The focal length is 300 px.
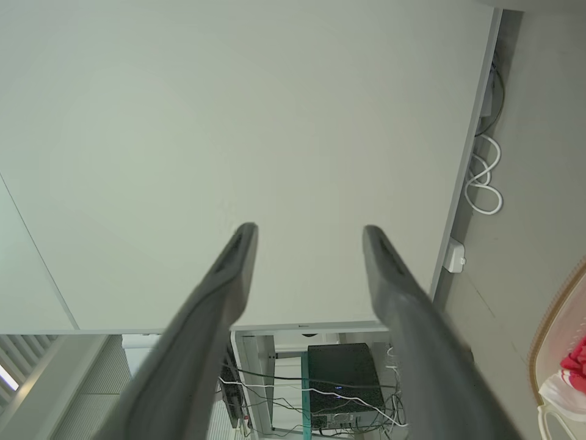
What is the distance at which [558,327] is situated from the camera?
380 mm

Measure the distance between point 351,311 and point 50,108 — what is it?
98.1 cm

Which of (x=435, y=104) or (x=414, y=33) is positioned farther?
(x=435, y=104)

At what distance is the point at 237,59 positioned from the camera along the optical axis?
0.63m

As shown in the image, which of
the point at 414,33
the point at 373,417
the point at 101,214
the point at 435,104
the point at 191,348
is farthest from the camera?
the point at 373,417

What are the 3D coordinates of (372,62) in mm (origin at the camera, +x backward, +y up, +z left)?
(-625, 340, -169)

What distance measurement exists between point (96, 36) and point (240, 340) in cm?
101.6

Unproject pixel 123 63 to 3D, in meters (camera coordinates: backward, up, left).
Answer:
(-0.628, 0.326, 0.352)

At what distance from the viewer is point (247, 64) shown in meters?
0.63

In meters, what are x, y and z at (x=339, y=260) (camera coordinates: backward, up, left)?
(-0.892, -0.122, -0.140)

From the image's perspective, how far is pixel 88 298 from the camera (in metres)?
0.96

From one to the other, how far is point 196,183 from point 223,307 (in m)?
0.73

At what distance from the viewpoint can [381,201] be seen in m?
0.79

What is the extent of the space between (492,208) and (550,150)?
8.77 inches

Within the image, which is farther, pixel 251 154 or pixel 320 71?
pixel 251 154

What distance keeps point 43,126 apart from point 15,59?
14.1 cm

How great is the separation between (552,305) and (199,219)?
0.76 m

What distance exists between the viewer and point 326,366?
2.09 metres

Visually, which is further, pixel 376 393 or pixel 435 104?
pixel 376 393

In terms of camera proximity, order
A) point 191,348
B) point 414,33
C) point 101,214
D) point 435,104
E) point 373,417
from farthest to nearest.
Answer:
1. point 373,417
2. point 101,214
3. point 435,104
4. point 414,33
5. point 191,348

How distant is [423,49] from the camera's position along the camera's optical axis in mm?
611

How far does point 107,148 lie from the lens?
719 mm

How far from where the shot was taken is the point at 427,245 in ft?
2.85
